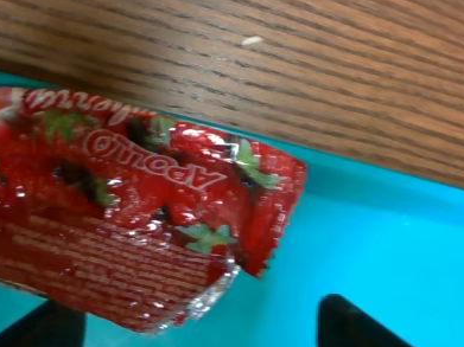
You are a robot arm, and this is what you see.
[INFO] the teal tray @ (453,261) horizontal side vs hand: Right
[INFO] camera range to the teal tray: 14.2 cm
